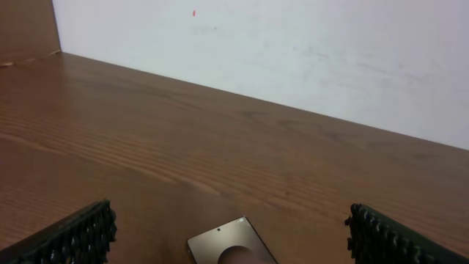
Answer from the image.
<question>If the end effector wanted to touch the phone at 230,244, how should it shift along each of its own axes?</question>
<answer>Left 0.006 m, down 0.148 m, forward 0.105 m</answer>
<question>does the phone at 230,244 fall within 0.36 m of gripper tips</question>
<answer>Yes</answer>
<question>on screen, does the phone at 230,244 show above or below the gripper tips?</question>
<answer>Below</answer>
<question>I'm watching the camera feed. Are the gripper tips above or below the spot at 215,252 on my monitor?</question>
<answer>Above</answer>
